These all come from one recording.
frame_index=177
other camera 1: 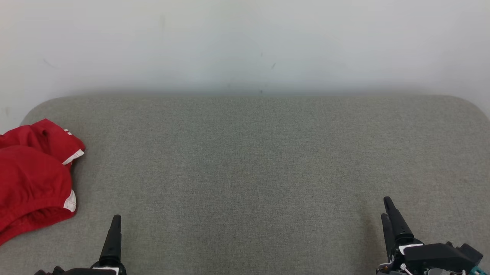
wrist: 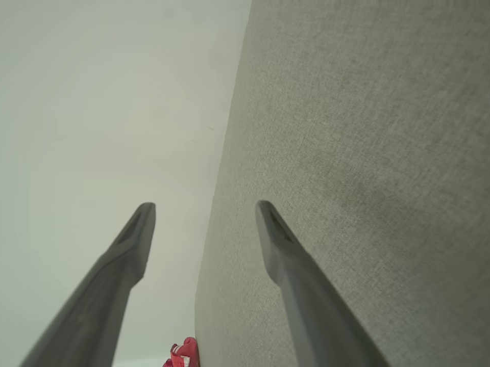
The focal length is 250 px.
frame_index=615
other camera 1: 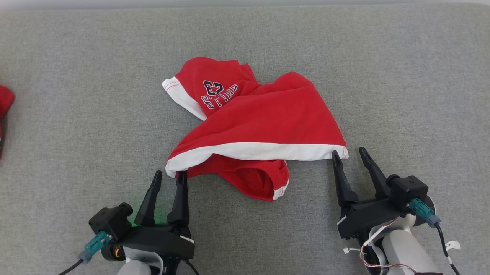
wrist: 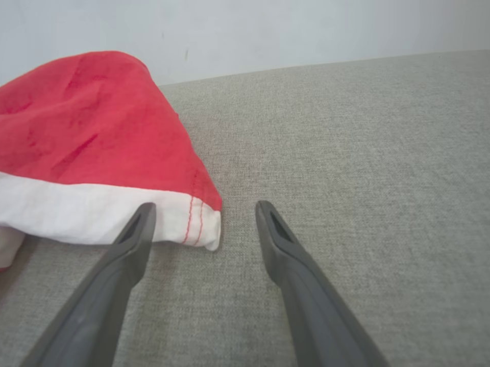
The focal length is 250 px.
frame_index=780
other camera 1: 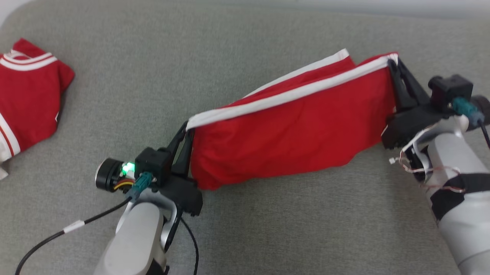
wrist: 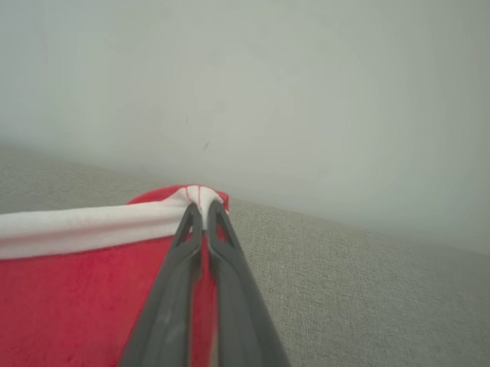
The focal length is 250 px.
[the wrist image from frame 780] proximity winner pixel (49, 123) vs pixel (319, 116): Pixel (319, 116).
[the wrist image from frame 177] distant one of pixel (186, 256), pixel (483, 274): Pixel (186, 256).
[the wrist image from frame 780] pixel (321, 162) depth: 15.8 in.
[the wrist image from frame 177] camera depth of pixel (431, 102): 4.6 in.
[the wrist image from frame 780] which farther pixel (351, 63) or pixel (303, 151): Pixel (303, 151).
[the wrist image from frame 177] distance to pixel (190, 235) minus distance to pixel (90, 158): 7.7 in.
